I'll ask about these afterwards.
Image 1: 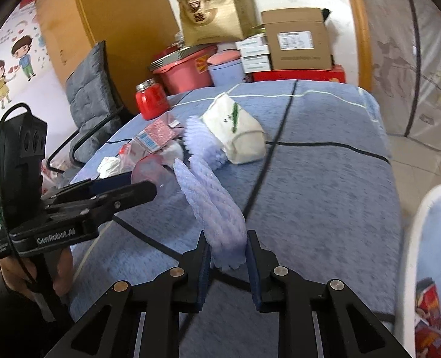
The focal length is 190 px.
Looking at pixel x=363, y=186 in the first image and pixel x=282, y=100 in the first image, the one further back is pixel x=282, y=100 in the first image.
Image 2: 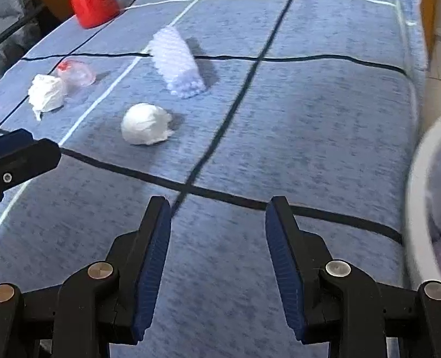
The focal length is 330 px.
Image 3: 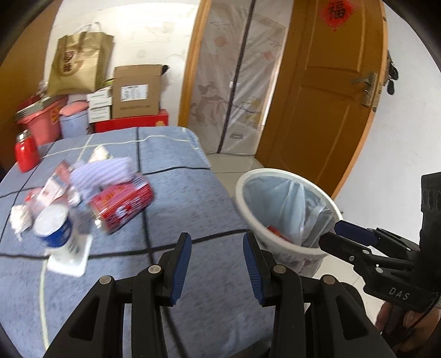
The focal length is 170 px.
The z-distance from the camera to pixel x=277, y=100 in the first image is 309 millimeters.
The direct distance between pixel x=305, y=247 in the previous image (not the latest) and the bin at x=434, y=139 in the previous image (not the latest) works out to 173 millimeters.
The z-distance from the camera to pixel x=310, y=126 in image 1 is 219 millimeters.
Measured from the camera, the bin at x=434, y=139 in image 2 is 200 millimeters away.
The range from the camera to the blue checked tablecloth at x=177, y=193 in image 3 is 264 millimeters.
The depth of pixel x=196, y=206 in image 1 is 122 millimeters.
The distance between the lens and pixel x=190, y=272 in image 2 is 187 millimeters.
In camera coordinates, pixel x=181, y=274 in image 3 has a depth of 76 millimeters.
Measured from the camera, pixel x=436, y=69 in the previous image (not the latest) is 973 millimeters away.
